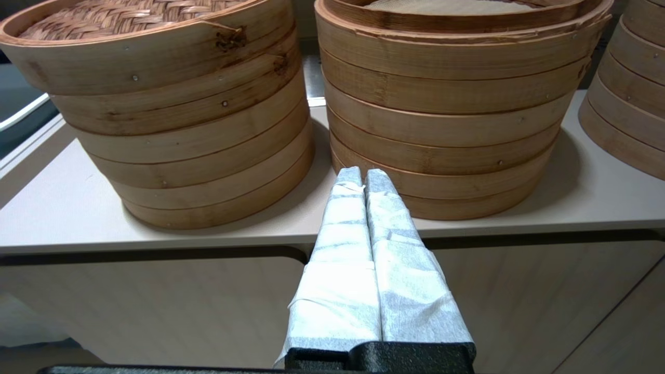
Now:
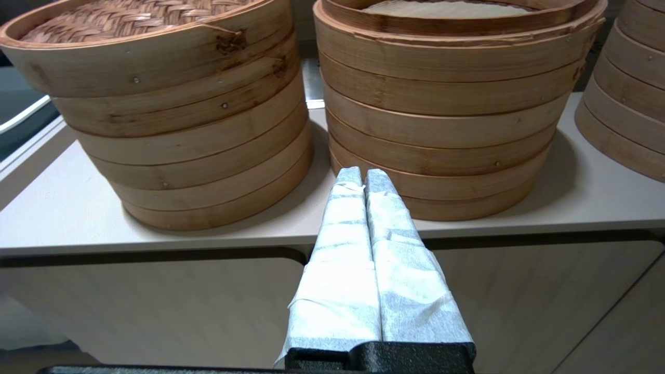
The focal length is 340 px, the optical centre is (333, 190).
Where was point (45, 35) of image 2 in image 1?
[44, 32]
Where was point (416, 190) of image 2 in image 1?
[418, 189]
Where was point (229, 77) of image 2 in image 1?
[229, 74]
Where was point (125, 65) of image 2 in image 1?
[124, 63]
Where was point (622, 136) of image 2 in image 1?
[626, 135]
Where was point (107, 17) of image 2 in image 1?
[105, 14]
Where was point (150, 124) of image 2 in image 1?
[149, 123]
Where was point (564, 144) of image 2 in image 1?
[568, 143]
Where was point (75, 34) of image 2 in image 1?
[73, 30]
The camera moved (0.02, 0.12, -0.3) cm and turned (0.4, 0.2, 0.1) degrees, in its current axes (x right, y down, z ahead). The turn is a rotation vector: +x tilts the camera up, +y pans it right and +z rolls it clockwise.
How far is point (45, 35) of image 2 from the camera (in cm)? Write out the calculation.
Same point in image 1: (44, 32)
Lens distortion: small
With the camera's turn undone = (44, 32) rotated by (-0.4, -0.2, -0.1) degrees = (43, 35)
Disparity in x = 43 - 45 = -2 px, too small to triangulate
Estimated depth ≈ 28.8 cm
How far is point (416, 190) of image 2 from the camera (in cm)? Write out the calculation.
Same point in image 1: (418, 189)
Lens distortion: small
With the camera's turn undone = (418, 189) rotated by (-0.4, -0.2, -0.1) degrees = (417, 191)
Disparity in x = 417 - 416 = 1 px, too small to triangulate
Estimated depth ≈ 32.9 cm
